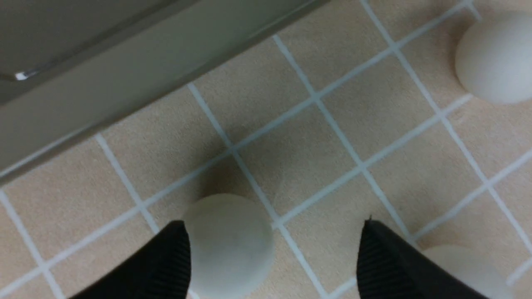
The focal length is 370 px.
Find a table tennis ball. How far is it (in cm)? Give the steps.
Pixel: (493, 51)
Endpoints: (493, 18), (493, 102)
Apparent size = 102 - 18 = 84 px
Physical size ≈ 3.8 cm
Distance = focal length · physical size / apparent size = 370 · 3.8 / 84 = 16.7 cm
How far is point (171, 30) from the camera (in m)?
0.084
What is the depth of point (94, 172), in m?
0.168
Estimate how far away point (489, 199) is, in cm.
18.3
